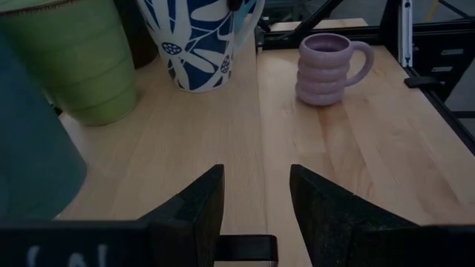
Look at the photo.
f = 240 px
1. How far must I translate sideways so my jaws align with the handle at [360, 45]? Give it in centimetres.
19.1 centimetres right
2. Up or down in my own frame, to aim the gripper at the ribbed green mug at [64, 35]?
up
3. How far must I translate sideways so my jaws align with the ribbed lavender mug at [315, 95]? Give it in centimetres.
12.3 centimetres right
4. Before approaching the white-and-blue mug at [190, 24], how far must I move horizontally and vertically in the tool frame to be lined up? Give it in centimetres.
5.1 centimetres left and 7.4 centimetres up
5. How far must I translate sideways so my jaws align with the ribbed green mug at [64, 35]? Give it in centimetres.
12.8 centimetres left
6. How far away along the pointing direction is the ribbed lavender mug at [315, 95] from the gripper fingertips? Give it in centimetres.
approximately 32.4 centimetres
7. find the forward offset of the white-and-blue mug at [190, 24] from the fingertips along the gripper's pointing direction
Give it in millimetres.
approximately 120 millimetres
